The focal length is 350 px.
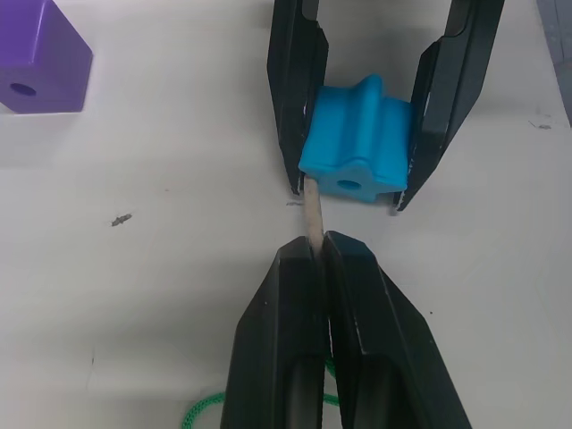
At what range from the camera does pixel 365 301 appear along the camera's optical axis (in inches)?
2.60

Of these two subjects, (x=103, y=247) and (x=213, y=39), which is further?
(x=213, y=39)

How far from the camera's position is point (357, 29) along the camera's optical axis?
0.147 meters

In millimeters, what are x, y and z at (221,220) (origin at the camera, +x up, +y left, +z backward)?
(-2, 23, -124)

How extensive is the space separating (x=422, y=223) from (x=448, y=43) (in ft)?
0.184

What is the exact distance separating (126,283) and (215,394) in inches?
1.84

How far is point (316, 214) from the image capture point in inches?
4.46

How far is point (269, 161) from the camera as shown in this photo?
0.129 m

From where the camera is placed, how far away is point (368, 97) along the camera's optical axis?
0.106 meters

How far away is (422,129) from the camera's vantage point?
0.100m

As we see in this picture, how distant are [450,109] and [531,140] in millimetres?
54

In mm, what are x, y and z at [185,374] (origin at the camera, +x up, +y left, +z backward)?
(-50, 31, -109)

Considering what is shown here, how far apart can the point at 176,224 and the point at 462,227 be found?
0.325 ft

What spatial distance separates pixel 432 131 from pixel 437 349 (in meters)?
0.063

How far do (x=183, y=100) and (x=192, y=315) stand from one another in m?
0.082

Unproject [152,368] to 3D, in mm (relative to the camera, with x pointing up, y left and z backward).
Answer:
(-49, 42, -110)

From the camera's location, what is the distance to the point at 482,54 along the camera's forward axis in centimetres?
9.5

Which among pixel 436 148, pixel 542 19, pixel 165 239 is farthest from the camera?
pixel 542 19

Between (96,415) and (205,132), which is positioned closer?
(96,415)

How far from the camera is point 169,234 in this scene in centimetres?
12.3

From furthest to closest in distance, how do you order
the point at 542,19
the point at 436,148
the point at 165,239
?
the point at 542,19 → the point at 165,239 → the point at 436,148

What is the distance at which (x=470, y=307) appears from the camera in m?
0.112

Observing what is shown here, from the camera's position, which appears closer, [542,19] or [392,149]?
[392,149]
